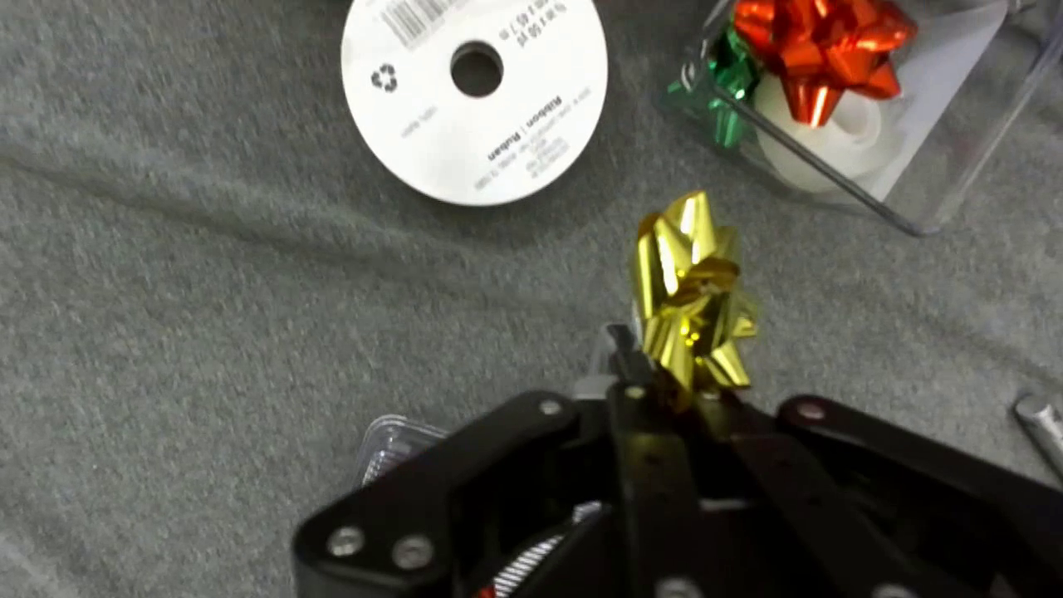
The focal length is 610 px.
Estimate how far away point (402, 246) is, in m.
0.257
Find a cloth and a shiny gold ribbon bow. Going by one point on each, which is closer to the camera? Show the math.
Cloth: pixel (256, 301), depth ≈ 25.4 cm
Shiny gold ribbon bow: pixel (695, 312), depth ≈ 13.3 cm
Compare the depths: 13.3 < 25.4
Answer: shiny gold ribbon bow
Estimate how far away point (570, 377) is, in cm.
27.6
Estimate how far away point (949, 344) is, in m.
0.293
